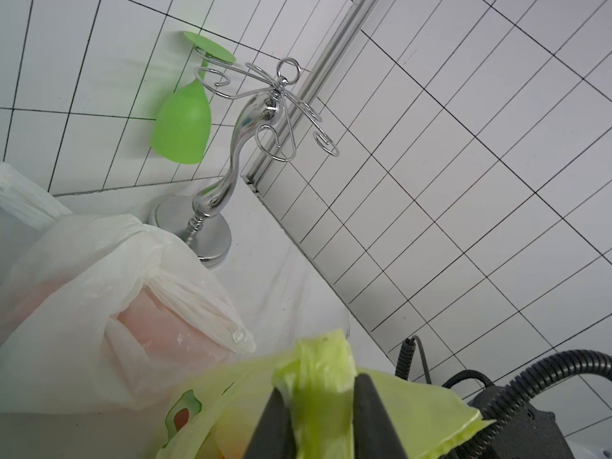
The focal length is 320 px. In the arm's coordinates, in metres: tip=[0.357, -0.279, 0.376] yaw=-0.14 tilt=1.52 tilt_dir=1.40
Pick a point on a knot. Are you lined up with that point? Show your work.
Knot: pixel (324, 375)
Going straight down, the gripper lands at: (318, 388)
Offset right in the picture: about -0.007 m
Offset up in the picture: about -0.005 m, after correcting for the viewing angle (in raw pixels, the point is above the landing spot)
Picture right, in the arm's axes = (cos(yaw), sin(yaw)) = (cos(-0.14), sin(-0.14)) = (0.990, -0.140)
Picture up, in the arm's axes = (-sin(yaw), cos(yaw)) = (0.140, 0.990)
Move = offset right * picture right + offset up * picture up = -0.007 * (0.990, -0.140) + (-0.005) * (0.140, 0.990) = (-0.008, -0.004) m
New position = tip + move = (0.357, -0.279) + (-0.008, -0.004) = (0.349, -0.283) m
Distance to move = sqrt((-0.008)^2 + (-0.004)^2) = 0.009 m
Lined up (within 0.02 m)? 0.009 < 0.02, so yes
